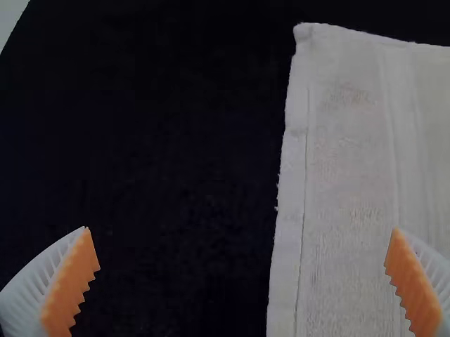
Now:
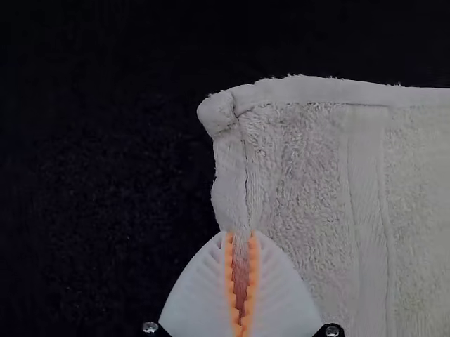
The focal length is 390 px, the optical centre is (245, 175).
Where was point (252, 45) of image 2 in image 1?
out of view
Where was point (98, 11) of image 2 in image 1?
out of view
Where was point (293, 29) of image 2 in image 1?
out of view
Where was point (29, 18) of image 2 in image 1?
out of view
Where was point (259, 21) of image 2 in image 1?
out of view
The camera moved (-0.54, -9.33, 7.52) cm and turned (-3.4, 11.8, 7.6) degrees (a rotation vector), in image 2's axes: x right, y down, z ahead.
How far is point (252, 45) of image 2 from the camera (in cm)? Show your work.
In image 1: out of view, so can't triangulate
Estimated depth ≈ 19.6 cm
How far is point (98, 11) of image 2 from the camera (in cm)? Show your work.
In image 1: out of view, so can't triangulate
Estimated depth ≈ 19.9 cm
